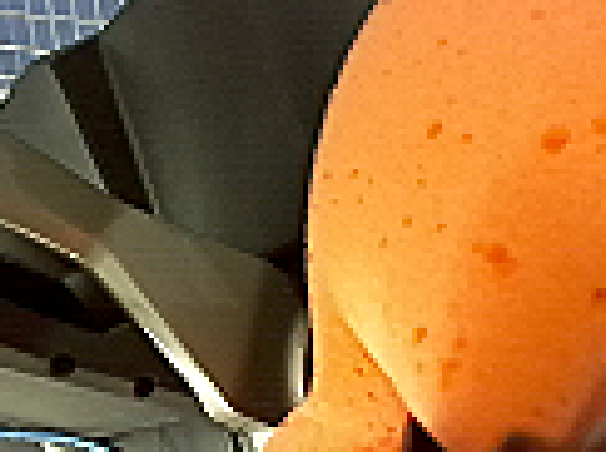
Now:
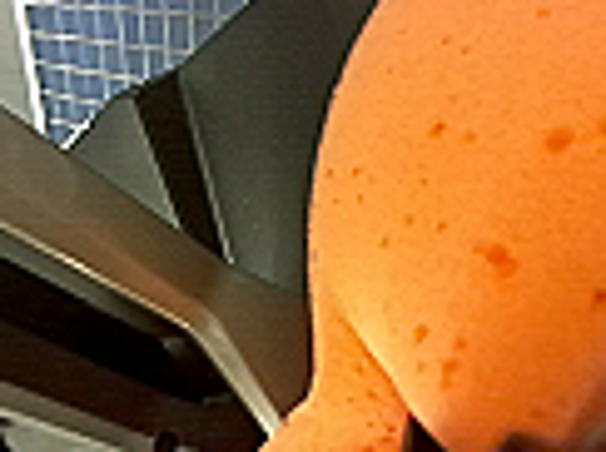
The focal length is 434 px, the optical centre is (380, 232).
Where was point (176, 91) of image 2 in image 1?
[97, 57]
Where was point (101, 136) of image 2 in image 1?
[22, 106]
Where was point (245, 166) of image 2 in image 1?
[171, 129]
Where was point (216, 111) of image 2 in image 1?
[139, 76]
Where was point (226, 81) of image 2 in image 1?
[147, 45]
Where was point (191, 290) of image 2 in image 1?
[84, 219]
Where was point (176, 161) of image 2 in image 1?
[100, 127]
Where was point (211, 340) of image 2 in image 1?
[109, 268]
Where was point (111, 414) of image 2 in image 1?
[7, 336]
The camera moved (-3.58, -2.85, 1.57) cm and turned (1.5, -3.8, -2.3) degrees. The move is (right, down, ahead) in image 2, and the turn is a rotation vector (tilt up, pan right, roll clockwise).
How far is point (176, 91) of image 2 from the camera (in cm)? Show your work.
In image 1: (97, 57)
Lens distortion: small
Without the rotation = (97, 57) rotated by (-1.5, 3.8, 2.3) degrees = (146, 66)
Disparity in x = 146 − 176 = -30 px
Pixels from centre = 146 − 380 = -234 px
Depth = (focal length × move right − pixels from centre × move ahead) / disparity = (434 × (-3.58) − (-234) × 1.57) / (-30) = (-1553.72 − (-367.38)) / (-30) = -1186.34 / (-30) = 39.5 cm
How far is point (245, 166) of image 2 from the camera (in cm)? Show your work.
In image 1: (171, 129)
Lens distortion: small
Without the rotation = (171, 129) rotated by (-1.5, 3.8, 2.3) degrees = (210, 136)
Disparity in x = 210 − 245 = -35 px
Pixels from centre = 210 − 380 = -170 px
Depth = (focal length × move right − pixels from centre × move ahead) / disparity = (434 × (-3.58) − (-170) × 1.57) / (-35) = (-1553.72 − (-266.9)) / (-35) = -1286.82 / (-35) = 36.8 cm
